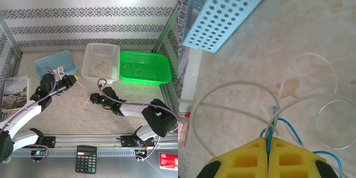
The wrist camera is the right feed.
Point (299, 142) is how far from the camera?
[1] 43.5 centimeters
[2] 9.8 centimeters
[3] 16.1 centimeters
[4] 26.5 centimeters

3

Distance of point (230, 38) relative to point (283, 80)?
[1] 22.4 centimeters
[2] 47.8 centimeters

1

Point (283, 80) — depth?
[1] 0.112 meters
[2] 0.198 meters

2

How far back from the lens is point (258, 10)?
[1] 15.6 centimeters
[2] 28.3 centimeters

2

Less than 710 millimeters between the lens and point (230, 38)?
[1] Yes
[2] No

1

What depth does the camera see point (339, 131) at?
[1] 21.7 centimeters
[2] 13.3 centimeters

2

